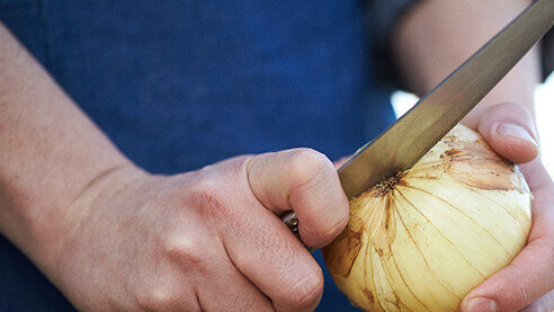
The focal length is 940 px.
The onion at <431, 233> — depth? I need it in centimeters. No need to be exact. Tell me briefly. It's about 37 centimetres away.
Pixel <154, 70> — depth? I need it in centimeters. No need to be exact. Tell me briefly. About 49 centimetres.
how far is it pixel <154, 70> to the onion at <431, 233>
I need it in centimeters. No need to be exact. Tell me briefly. Somewhere around 20 centimetres.
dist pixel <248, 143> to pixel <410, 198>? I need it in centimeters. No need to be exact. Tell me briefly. My estimate is 14 centimetres.
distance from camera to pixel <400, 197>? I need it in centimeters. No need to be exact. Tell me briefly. Its depth is about 38 centimetres.
